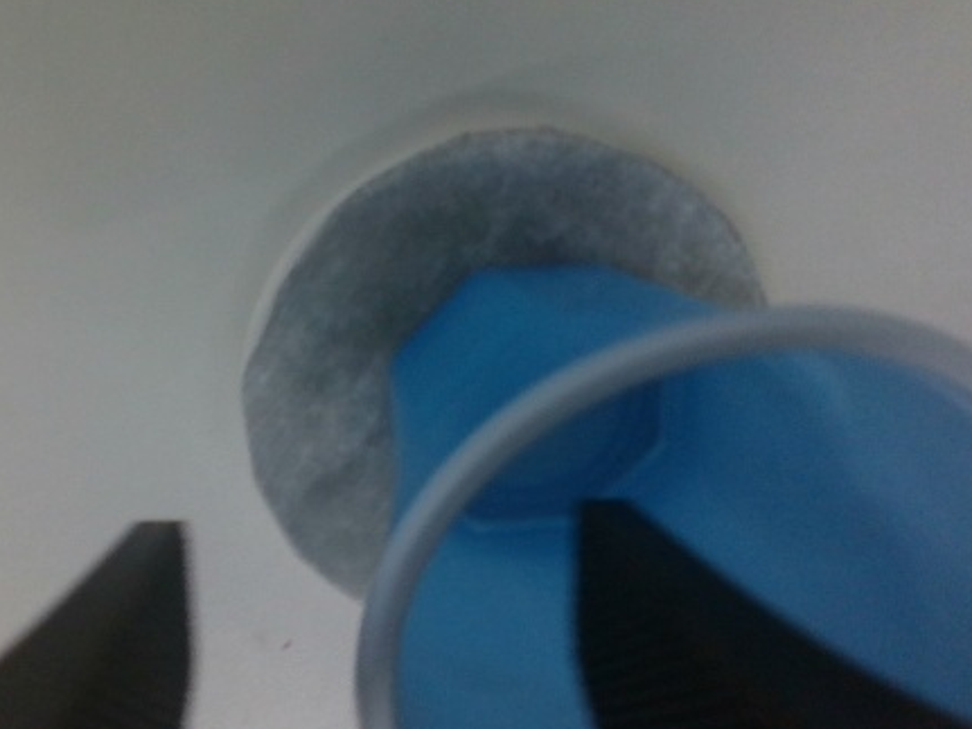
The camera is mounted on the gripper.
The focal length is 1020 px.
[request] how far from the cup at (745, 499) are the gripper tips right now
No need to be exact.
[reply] 87 mm
